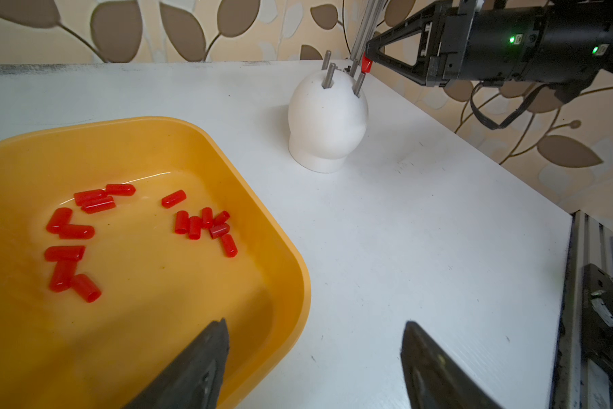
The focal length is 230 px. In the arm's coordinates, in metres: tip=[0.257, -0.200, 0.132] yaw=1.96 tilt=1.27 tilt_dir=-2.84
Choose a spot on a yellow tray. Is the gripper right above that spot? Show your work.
Yellow tray: at (75, 354)
Going straight down, the gripper lands at: (273, 386)
Gap right in the picture ≈ -0.139 m
Gap up in the picture ≈ 0.012 m
Picture right, in the arm's axes = (cos(yaw), sin(yaw)) = (cos(1.96), sin(1.96)) = (-0.379, 0.925)
Picture up, in the arm's axes = (-sin(yaw), cos(yaw)) = (-0.925, -0.379)
Move = gap right * picture right + gap up * picture up = -0.139 * (-0.379, 0.925) + 0.012 * (-0.925, -0.379) = (0.042, -0.133) m
New position = tip + move = (0.257, -0.200) + (0.042, -0.133) = (0.299, -0.333) m
Length of the move = sqrt(0.042^2 + (-0.133)^2) = 0.139 m
Lined up (within 0.02 m)? 0.139 >= 0.02, so no
